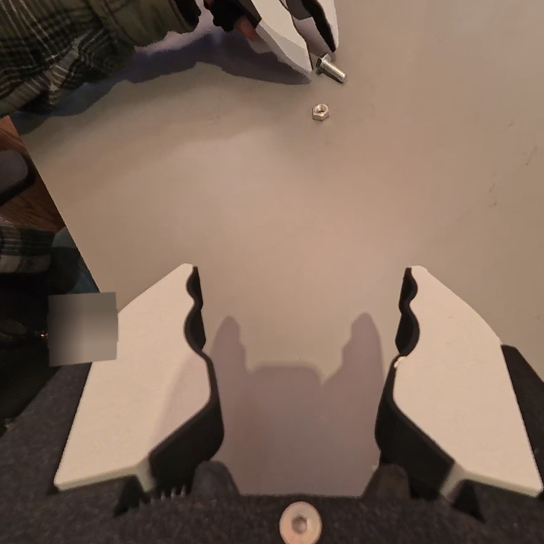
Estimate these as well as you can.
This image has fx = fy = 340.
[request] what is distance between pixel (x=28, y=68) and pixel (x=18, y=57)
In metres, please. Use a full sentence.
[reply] The segment joining pixel (x=28, y=68) and pixel (x=18, y=57) has a length of 0.009 metres.
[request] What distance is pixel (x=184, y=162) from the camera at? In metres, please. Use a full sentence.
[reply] Pixel (x=184, y=162) sits 0.320 metres from the camera.
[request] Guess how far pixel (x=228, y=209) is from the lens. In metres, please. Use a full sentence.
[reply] The scene depth at pixel (x=228, y=209) is 0.287 metres.
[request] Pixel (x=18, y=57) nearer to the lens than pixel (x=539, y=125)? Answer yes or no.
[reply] no
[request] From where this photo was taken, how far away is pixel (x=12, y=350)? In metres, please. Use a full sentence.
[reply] Pixel (x=12, y=350) appears at a camera distance of 0.291 metres.
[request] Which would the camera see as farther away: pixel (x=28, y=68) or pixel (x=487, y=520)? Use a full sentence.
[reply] Seen from the camera, of pixel (x=28, y=68) and pixel (x=487, y=520) the further one is pixel (x=28, y=68).
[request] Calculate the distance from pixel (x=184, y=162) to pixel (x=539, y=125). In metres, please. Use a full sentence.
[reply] The estimated distance from pixel (x=539, y=125) to pixel (x=184, y=162) is 0.290 metres.
